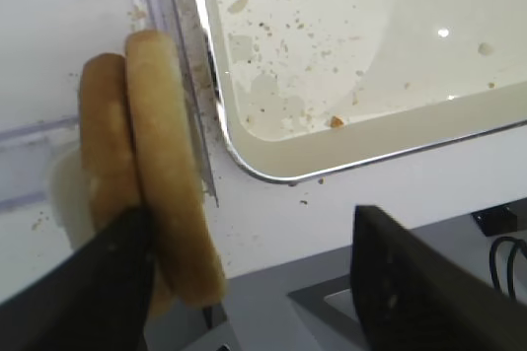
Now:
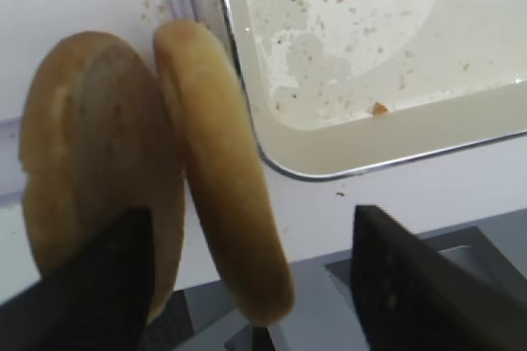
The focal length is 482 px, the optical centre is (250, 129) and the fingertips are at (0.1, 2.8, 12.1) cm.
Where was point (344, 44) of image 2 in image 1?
[305, 65]
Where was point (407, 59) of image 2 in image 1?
[358, 78]
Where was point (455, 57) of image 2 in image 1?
[399, 77]
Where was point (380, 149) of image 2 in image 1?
[337, 155]
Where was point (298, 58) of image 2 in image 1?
[265, 76]
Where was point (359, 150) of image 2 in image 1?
[319, 156]
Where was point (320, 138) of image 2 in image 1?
[285, 147]
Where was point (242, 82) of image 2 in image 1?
[218, 94]
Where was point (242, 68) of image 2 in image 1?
[218, 84]
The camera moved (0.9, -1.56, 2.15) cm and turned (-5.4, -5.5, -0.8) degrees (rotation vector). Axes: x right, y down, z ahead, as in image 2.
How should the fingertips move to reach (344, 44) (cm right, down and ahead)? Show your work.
Match in image 1: (305, 65)
Lens distortion: small
Corrected for the turn = (305, 65) rotated by (5.4, 5.5, 0.8) degrees = (355, 18)
Parallax in y = 18 - 44 = -26 px
Pixels from centre = 18 - 129 = -111 px
Depth = (focal length · move down - pixels from centre · move ahead) / parallax = (482 · (-1.56) - (-111) · 2.15) / (-26) = (-751.92 - (-238.65)) / (-26) = -513.27 / (-26) = 19.7 cm
Right of the camera = (x - centre x) · depth / focal length = (344 - 250) · 19.7 / 482 = 3.8 cm
Down from the camera = (y - centre y) · depth / focal length = (44 - 129) · 19.7 / 482 = -3.5 cm
Offset = (right, down, depth) - fingertips = (3.8, -3.5, 19.7) - (0.1, 2.8, 12.1) = (3.7, -6.3, 7.6) cm
Between the fingers? no
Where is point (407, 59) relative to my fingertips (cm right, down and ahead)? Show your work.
Match in image 1: (358, 78)
Lens distortion: small
Corrected for the turn = (358, 78) rotated by (5.4, 5.5, 0.8) degrees = (411, 31)
Parallax in y = 31 - 59 = -28 px
Pixels from centre = 31 - 129 = -98 px
Depth = (focal length · move down - pixels from centre · move ahead) / parallax = (482 · (-1.56) - (-98) · 2.15) / (-28) = (-751.92 - (-210.7)) / (-28) = -541.22 / (-28) = 19.3 cm
Right of the camera = (x - centre x) · depth / focal length = (407 - 250) · 19.3 / 482 = 6.3 cm
Down from the camera = (y - centre y) · depth / focal length = (59 - 129) · 19.3 / 482 = -2.8 cm
Offset = (right, down, depth) - fingertips = (6.3, -2.8, 19.3) - (0.1, 2.8, 12.1) = (6.2, -5.6, 7.2) cm
Between the fingers? no
